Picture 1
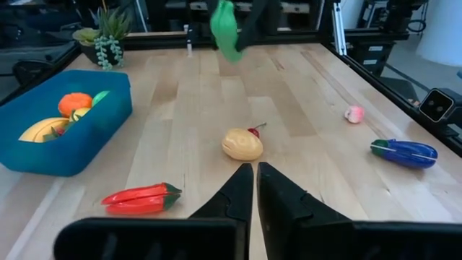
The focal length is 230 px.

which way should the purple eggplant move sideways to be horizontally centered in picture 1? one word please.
left
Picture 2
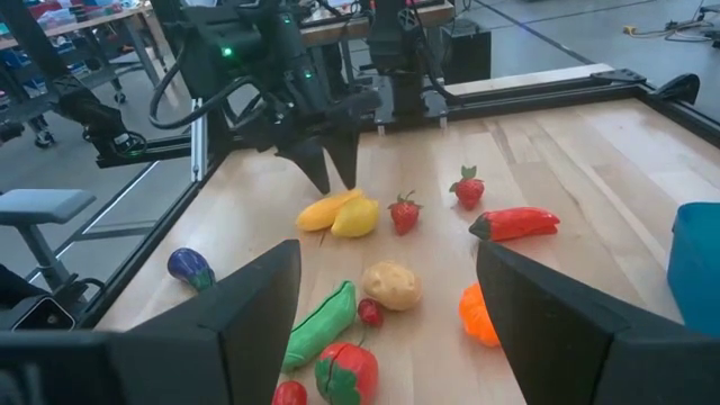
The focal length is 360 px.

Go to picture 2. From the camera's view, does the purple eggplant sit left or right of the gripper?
left
